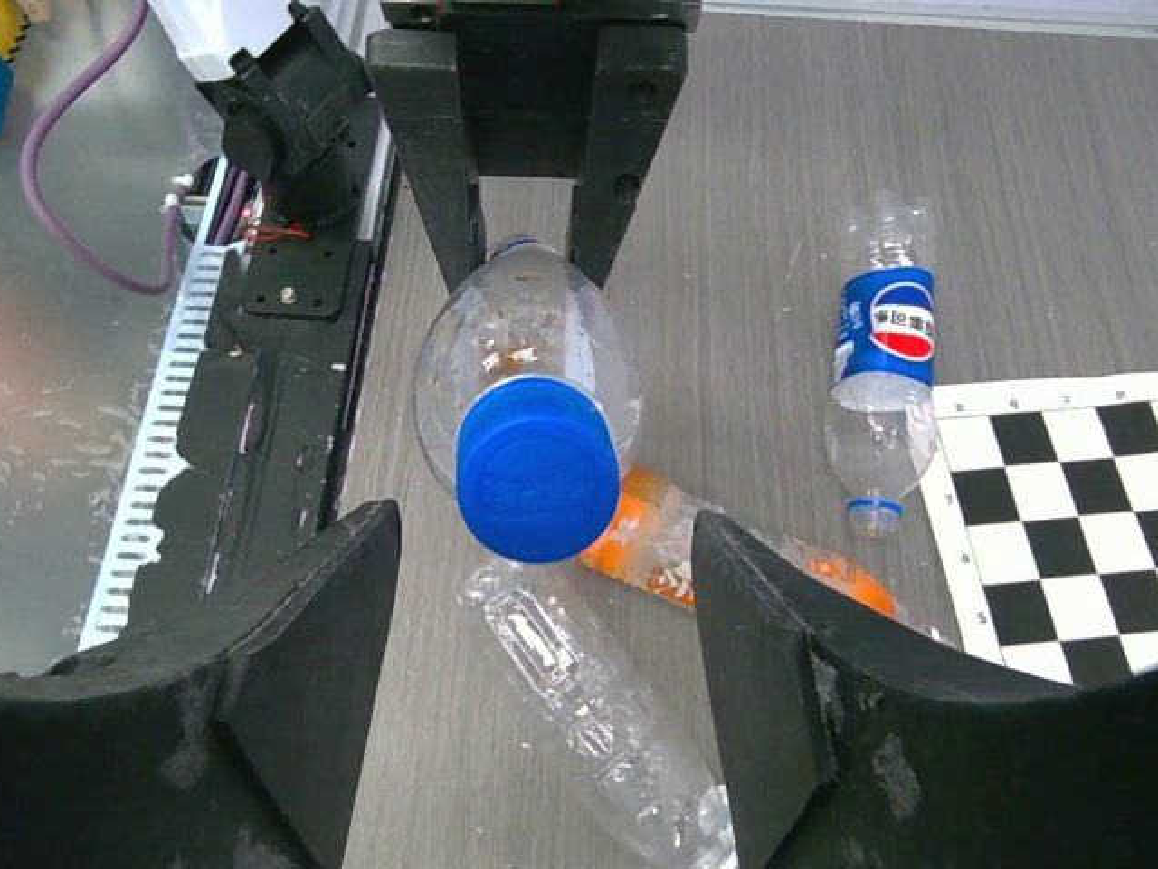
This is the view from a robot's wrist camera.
### Which direction should the round blue cap @ <538, 469> be pushed, toward the camera or away from the camera, so it ends up the same distance from the lens as the orange bottle @ <639, 553>?
Away from the camera

### Which way should I slide the crop box to centre the blue-labelled bottle @ <880, 433>, right or left?
Right

### If the round blue cap @ <538, 469> and the orange bottle @ <639, 553> were slid sideways until both sat on one line of sight from the camera, which would be hidden behind the other, the round blue cap @ <538, 469> or the orange bottle @ <639, 553>?
The orange bottle

